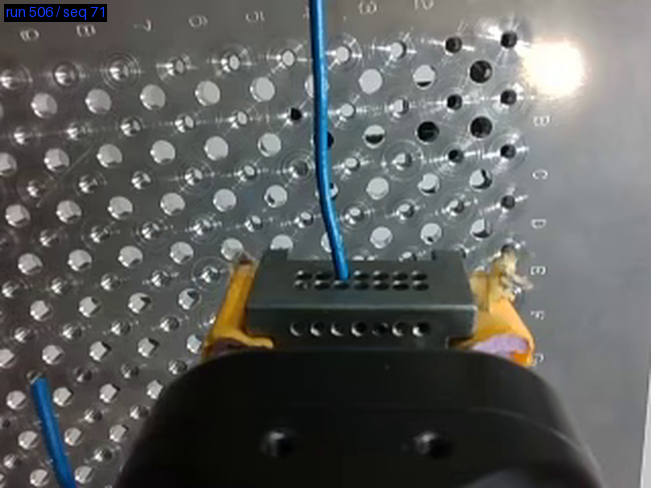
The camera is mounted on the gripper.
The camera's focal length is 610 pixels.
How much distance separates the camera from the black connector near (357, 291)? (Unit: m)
0.123
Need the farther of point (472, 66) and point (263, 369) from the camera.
point (472, 66)
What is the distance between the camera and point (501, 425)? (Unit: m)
0.076
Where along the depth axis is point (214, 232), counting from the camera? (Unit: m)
0.248
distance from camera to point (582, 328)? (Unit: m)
0.255
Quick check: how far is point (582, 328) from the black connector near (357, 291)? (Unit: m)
0.169
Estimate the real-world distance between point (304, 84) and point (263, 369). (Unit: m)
0.162
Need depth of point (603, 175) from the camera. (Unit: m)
0.235
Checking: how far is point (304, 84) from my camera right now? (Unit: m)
0.230
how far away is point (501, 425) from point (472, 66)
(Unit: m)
0.177
